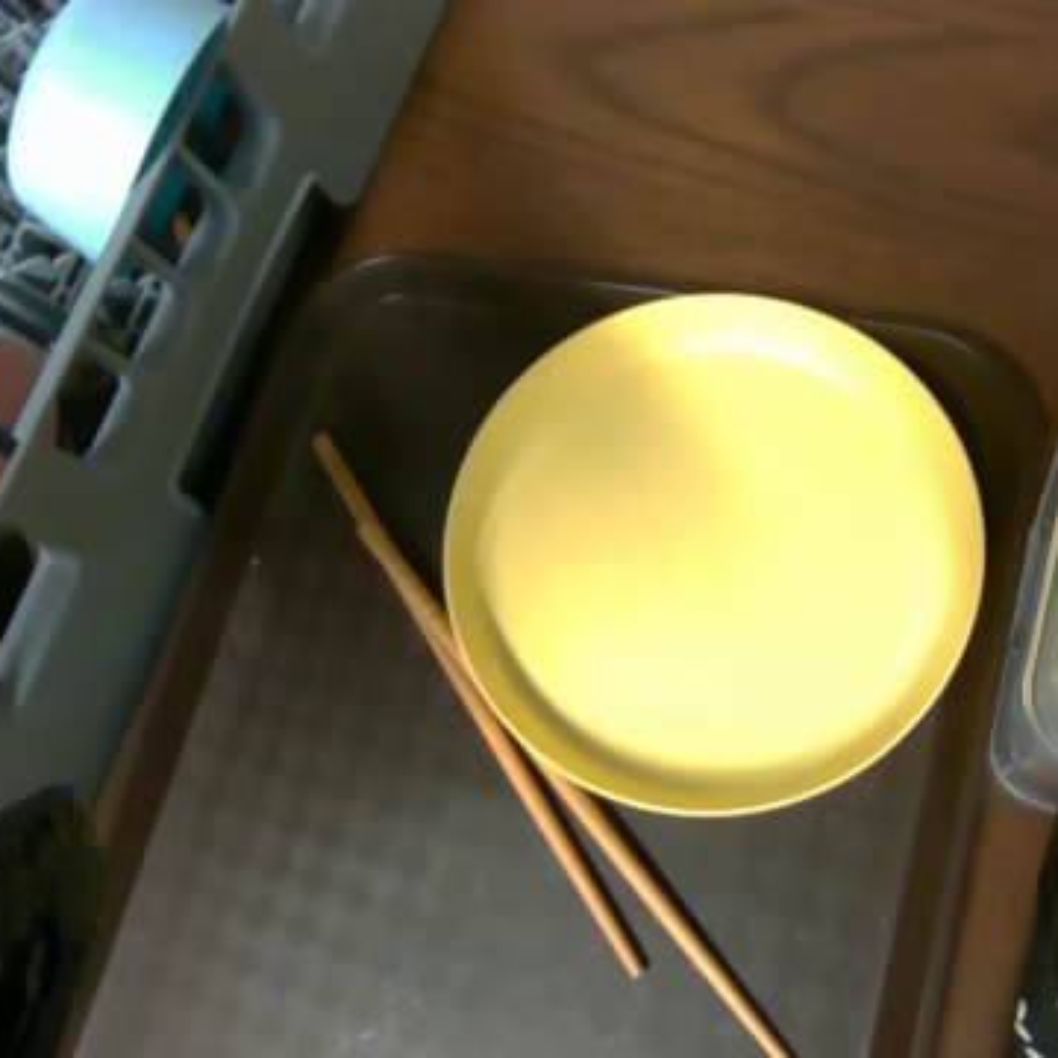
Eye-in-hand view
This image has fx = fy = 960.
[INFO] true width of the plate at (715, 533) (cm): 18.7
[INFO] distance from camera to the plate at (715, 533) (cm): 34.9
